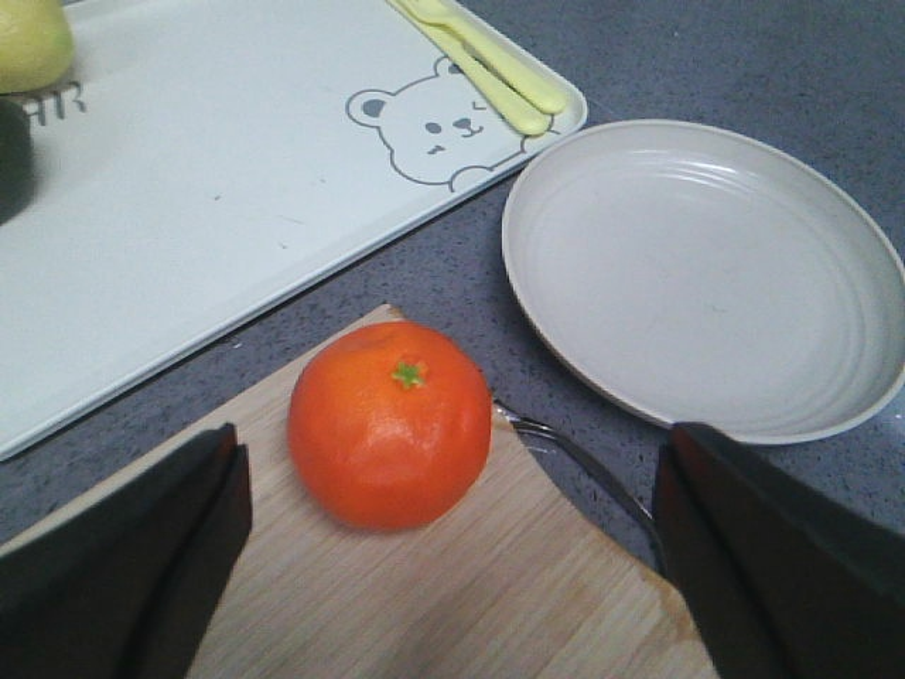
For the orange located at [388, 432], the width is 6.9 cm.
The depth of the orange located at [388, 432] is 22.0 cm.
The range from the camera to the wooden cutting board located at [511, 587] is 24.4 cm.
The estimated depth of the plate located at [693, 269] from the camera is 36.3 cm.
